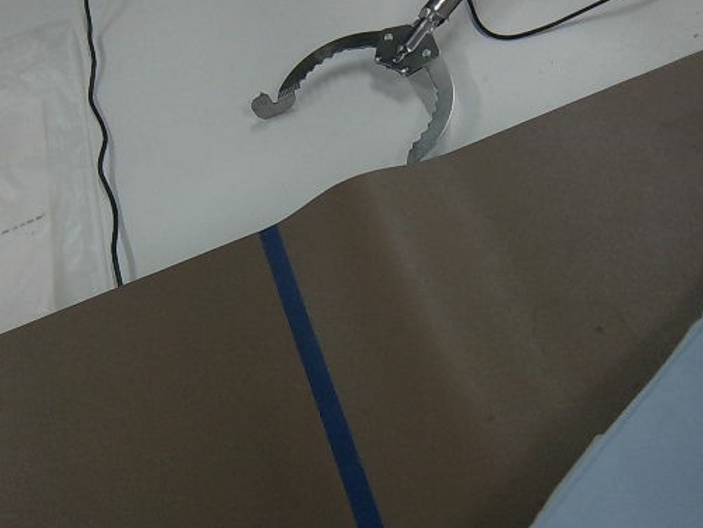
Operator: Pixel x=6, y=122: more than 1 meter from the lens or not?
Robot: no
Operator: What's nearer the camera in this picture, pixel x=531, y=493 or pixel x=639, y=79?
Robot: pixel x=531, y=493
Operator: Which lies at the greater depth: pixel x=173, y=24 or pixel x=76, y=197?
Robot: pixel x=173, y=24
Operator: how far away is pixel x=692, y=180 from the camera in this shot
(in metres) Just the number.
Robot: 0.306
Operator: What is the Euclidean distance between pixel x=692, y=180 and pixel x=364, y=507 (metres)? Just the number.
Robot: 0.212
Operator: Looking at this photo, what's the depth of pixel x=364, y=507 (metres)? Just the number.
Robot: 0.262
Operator: distance from pixel x=6, y=122 to pixel x=531, y=493 (metres)? Just the number.
Robot: 0.530
